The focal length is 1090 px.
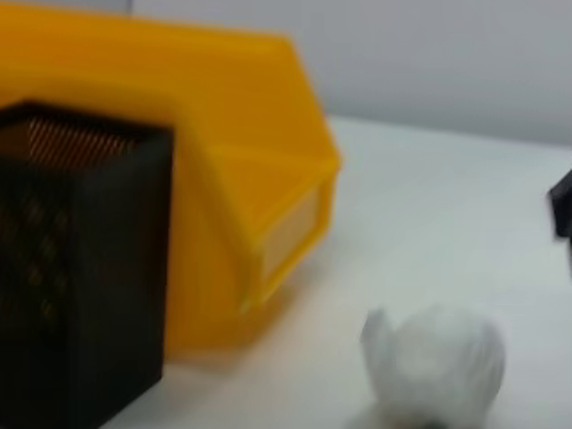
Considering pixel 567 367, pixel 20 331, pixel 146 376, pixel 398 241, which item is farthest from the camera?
pixel 398 241

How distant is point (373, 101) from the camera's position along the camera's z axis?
0.922 metres

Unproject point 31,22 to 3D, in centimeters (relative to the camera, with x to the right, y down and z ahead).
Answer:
(-13.7, -10.4, 58.8)

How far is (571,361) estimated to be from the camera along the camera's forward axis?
0.509 metres

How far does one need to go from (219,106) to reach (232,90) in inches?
0.45

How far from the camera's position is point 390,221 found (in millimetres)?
674

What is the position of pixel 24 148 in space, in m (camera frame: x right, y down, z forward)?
(-0.107, -0.027, 0.443)

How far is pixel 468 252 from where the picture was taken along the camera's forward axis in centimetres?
63.3

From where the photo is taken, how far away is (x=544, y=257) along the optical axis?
24.98 inches

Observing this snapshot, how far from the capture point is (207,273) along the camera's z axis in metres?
0.456

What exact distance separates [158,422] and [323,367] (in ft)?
0.291

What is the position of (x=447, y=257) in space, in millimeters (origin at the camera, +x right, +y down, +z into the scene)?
(91, 25, 624)

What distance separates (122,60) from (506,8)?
400 millimetres

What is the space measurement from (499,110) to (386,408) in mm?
491

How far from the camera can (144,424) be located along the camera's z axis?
426 millimetres

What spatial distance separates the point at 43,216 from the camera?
0.372 metres

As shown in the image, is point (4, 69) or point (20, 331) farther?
point (4, 69)

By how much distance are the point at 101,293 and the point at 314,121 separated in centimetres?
19.7

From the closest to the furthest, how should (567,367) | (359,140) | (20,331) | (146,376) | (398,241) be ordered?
(20,331), (146,376), (567,367), (398,241), (359,140)

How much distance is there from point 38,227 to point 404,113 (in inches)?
22.84

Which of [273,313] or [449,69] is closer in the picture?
[273,313]

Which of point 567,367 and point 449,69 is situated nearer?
point 567,367

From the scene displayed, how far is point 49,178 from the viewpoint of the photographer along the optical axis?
1.201ft
